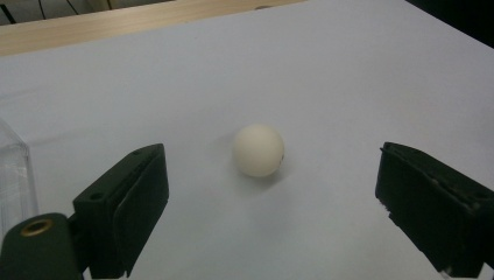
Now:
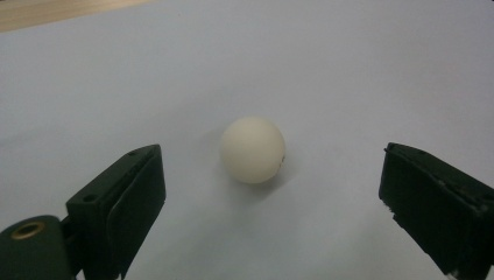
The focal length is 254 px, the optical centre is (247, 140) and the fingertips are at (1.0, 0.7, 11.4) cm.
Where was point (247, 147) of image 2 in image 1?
[253, 146]
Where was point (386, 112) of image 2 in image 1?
[375, 123]
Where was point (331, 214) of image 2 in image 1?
[327, 206]
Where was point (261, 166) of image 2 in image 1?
[264, 162]
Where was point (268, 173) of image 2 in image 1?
[270, 168]
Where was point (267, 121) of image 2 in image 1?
[269, 127]
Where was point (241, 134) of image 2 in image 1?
[249, 137]
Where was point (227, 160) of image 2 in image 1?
[237, 158]
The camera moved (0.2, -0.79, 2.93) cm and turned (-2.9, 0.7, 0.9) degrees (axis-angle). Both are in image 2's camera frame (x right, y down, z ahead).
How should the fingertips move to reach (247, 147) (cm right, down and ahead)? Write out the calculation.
Match in image 1: (253, 146)
Lens distortion: small
With the camera's turn undone = (253, 146) rotated by (2.9, -0.7, -0.9) degrees = (250, 133)
Disparity in y = 133 - 147 = -14 px
Pixels from centre = 133 - 140 = -7 px
Depth = (focal length · move down - pixels from centre · move ahead) / disparity = (254 · (-0.79) - (-7) · 2.93) / (-14) = (-200.66 - (-20.51)) / (-14) = -180.15 / (-14) = 12.9 cm
Right of the camera = (x - centre x) · depth / focal length = (247 - 247) · 12.9 / 254 = 0.0 cm
Down from the camera = (y - centre y) · depth / focal length = (147 - 140) · 12.9 / 254 = 0.4 cm
From the fingertips = (right, down, depth) - fingertips = (0.0, 0.4, 12.9) - (1.0, 0.7, 11.4) = (-1.0, -0.3, 1.5) cm
Is that point where the fingertips would close? no
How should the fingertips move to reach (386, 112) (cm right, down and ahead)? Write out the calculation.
Match in image 1: (375, 123)
Lens distortion: small
With the camera's turn undone = (375, 123) rotated by (2.9, -0.7, -0.9) degrees = (371, 108)
Disparity in x = 371 - 386 = -15 px
Pixels from centre = 371 - 247 = 124 px
Depth = (focal length · move right - pixels from centre · move ahead) / disparity = (254 · 0.2 - 124 · 2.93) / (-15) = (50.8 - 363.32) / (-15) = -312.52 / (-15) = 20.8 cm
Right of the camera = (x - centre x) · depth / focal length = (386 - 247) · 20.8 / 254 = 11.4 cm
Down from the camera = (y - centre y) · depth / focal length = (112 - 140) · 20.8 / 254 = -2.3 cm
From the fingertips = (right, down, depth) - fingertips = (11.4, -2.3, 20.8) - (1.0, 0.7, 11.4) = (10.4, -3.0, 9.4) cm
Is that point where the fingertips would close? no
